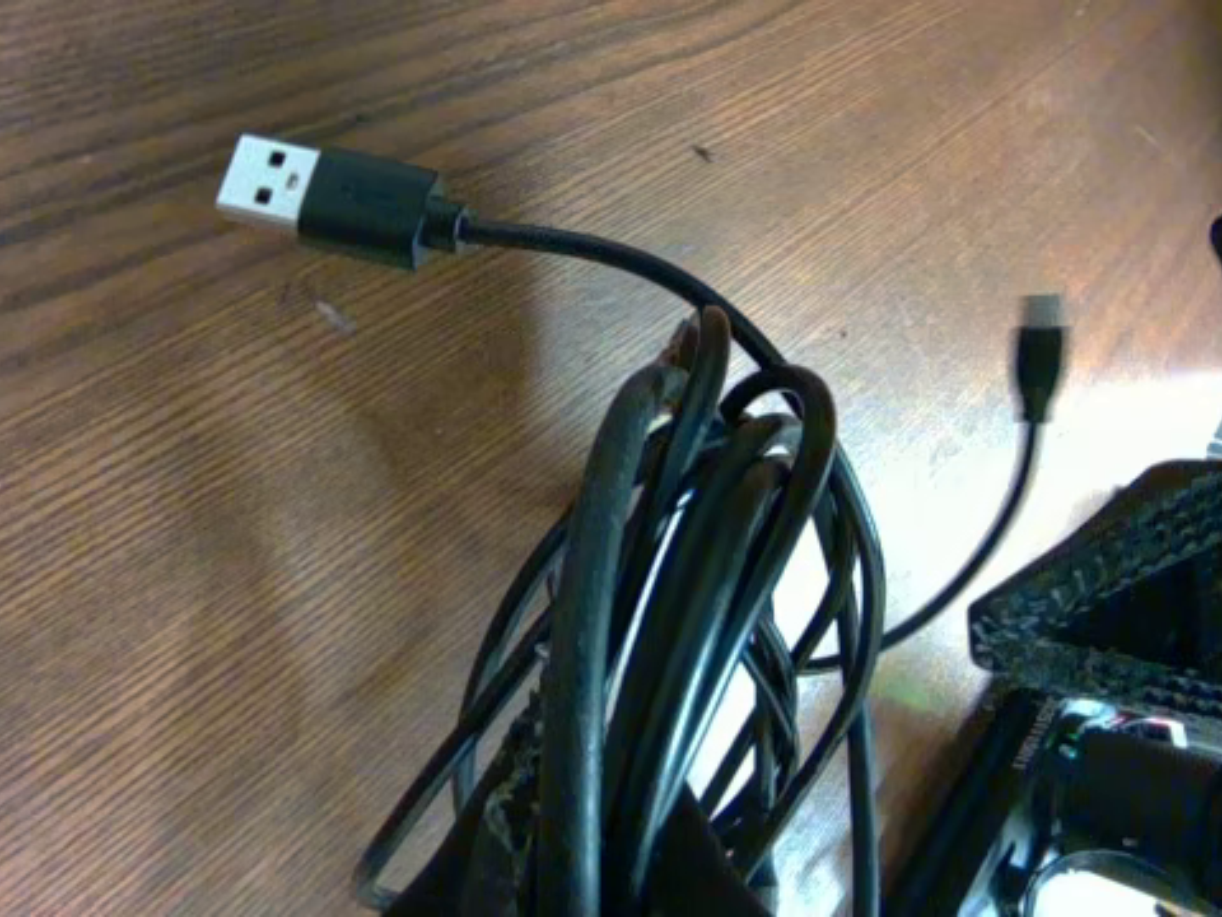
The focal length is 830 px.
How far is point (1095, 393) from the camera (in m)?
0.460
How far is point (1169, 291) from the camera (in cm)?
53.1
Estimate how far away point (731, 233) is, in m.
0.274
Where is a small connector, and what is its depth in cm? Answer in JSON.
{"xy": [360, 202], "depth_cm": 16.8}
